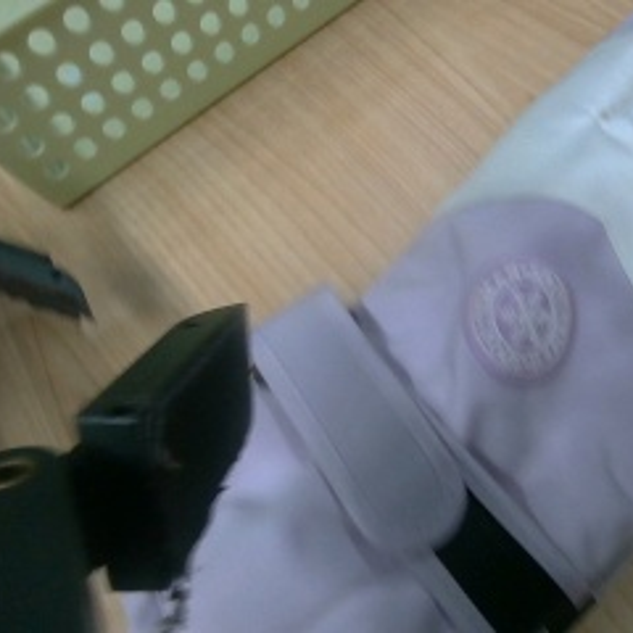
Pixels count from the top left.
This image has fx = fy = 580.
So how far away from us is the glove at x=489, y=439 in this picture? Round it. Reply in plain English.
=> 0.14 m.
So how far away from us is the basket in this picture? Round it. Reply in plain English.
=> 0.22 m.
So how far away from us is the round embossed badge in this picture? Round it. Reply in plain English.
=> 0.14 m.
